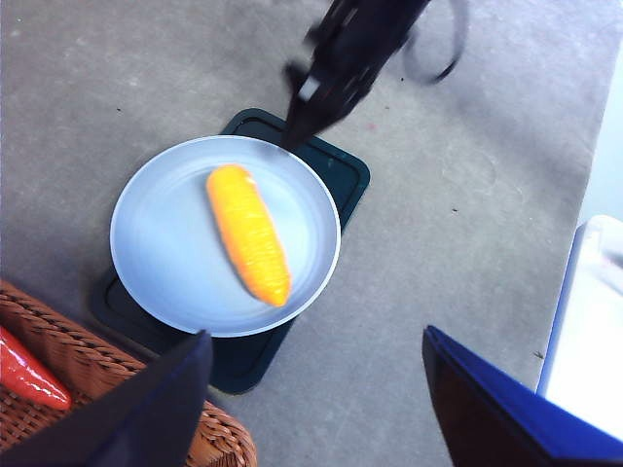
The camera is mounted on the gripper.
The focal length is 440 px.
### Left or right of the claw is the yellow-orange corn seen at 249,237?
left

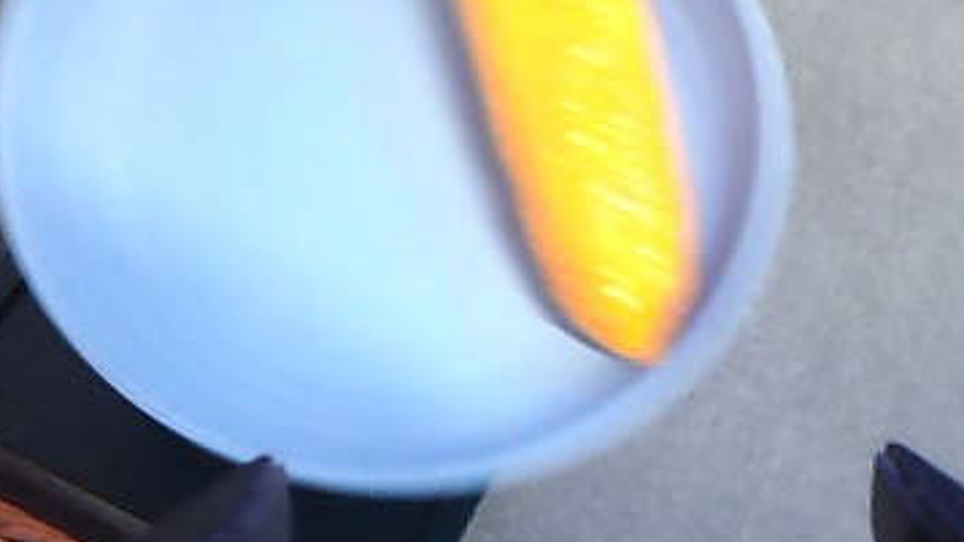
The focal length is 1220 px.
### Left or right of the claw is the light-blue plate seen at 249,200?
left

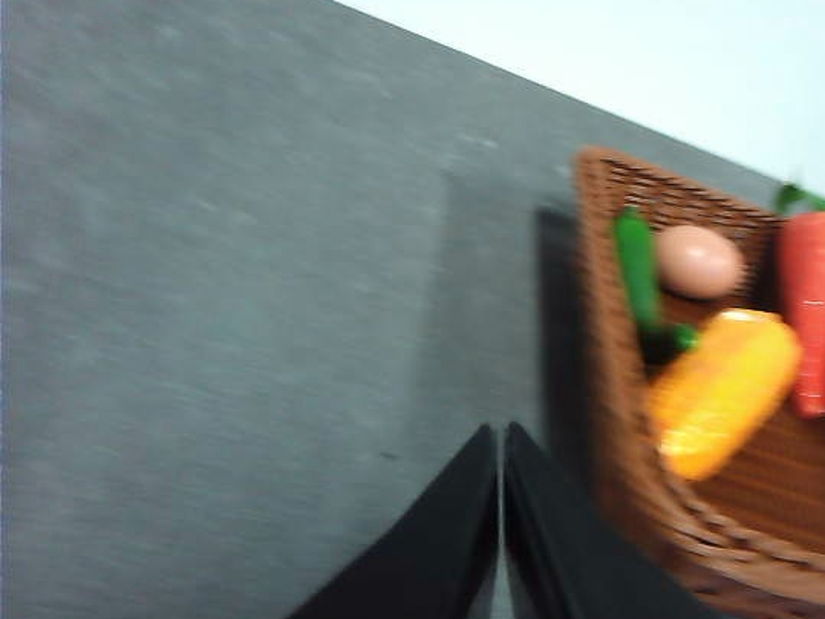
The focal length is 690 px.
### Left or right of the claw is the pinkish egg seen at 701,265?
right

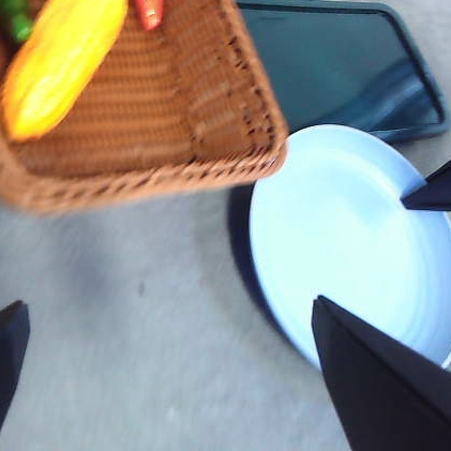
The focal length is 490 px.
### Left or right of the claw is the light-blue plate seen at 333,234?
right

